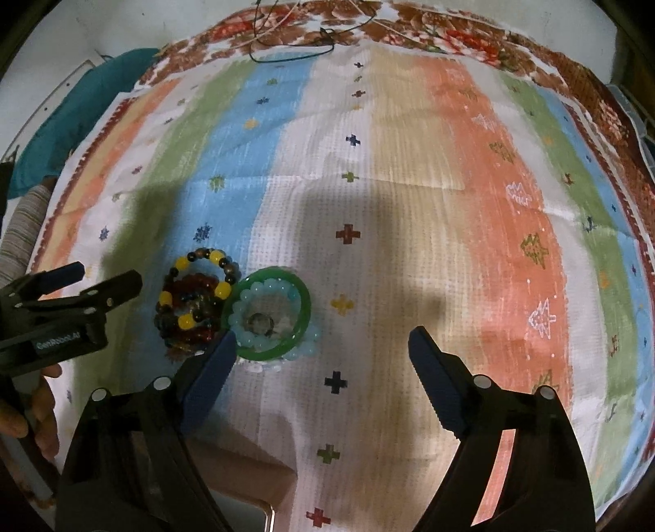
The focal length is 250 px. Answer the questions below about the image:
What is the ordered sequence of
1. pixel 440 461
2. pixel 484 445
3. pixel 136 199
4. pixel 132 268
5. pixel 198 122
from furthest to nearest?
pixel 198 122 → pixel 136 199 → pixel 132 268 → pixel 440 461 → pixel 484 445

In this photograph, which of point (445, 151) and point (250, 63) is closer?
point (445, 151)

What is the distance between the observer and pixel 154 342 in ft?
0.612

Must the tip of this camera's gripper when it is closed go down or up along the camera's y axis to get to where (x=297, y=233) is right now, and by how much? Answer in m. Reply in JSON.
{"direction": "up", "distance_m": 0.066}

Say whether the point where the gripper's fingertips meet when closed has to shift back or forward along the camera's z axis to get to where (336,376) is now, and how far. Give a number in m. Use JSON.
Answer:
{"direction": "forward", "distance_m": 0.036}

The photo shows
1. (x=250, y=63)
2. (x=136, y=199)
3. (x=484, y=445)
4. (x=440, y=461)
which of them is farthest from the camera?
(x=250, y=63)

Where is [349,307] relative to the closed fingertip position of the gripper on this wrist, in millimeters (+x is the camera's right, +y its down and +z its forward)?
(15, -7, 54)

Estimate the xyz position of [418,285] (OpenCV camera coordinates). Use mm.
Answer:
(71, 14, 186)

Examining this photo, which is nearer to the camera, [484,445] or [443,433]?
[484,445]

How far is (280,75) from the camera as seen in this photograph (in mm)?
337

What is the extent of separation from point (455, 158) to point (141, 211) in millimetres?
378

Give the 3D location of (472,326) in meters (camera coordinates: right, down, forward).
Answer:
(0.114, 0.046, 0.170)

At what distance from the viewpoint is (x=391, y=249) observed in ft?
0.647

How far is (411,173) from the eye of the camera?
8.90 inches

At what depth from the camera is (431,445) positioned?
136 mm

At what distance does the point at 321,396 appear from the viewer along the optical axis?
0.161 meters

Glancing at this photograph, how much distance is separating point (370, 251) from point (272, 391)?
13.1 cm

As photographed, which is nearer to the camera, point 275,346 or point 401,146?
point 275,346

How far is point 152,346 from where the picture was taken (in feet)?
0.607

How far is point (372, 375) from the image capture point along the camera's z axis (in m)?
0.163

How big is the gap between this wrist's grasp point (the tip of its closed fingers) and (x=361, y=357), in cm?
5.3

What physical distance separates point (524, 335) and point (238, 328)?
0.779 ft

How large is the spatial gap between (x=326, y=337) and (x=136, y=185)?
0.333 m

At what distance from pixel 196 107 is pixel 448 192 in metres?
0.419

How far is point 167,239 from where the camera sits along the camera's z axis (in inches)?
9.02

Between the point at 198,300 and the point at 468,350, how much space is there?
22.4 cm

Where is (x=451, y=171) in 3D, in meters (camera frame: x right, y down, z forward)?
(0.129, -0.100, 0.225)
